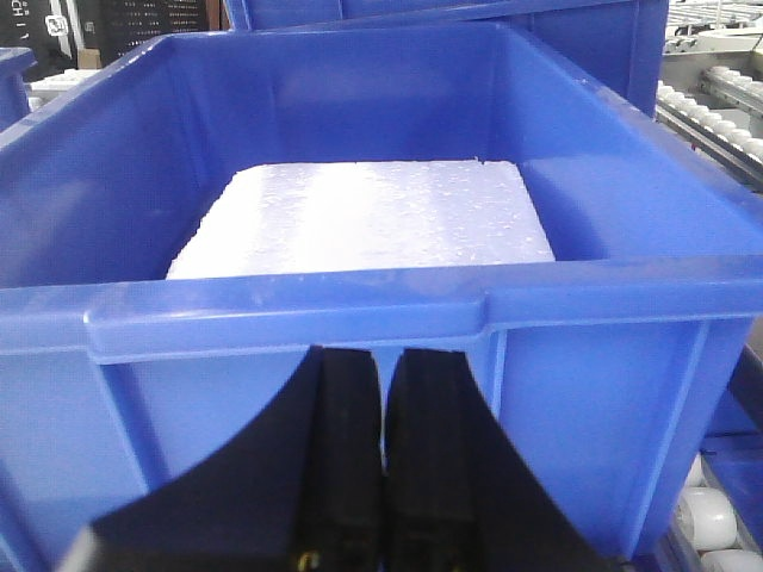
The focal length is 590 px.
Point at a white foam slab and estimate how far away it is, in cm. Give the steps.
Location: (290, 217)
Opposite edges: (202, 222), (533, 207)
Size in pixels = √((533 − 202)² + (222 − 207)²) = 331 px
True size ≈ 24.1 cm
Distance from the camera = focal length × true size / size in pixels = 590 × 24.1 / 331 = 43.0 cm
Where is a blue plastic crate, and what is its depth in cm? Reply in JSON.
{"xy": [602, 350], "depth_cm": 21.0}
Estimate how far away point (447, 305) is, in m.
0.174
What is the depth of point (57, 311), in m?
0.178
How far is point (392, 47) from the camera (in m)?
0.591
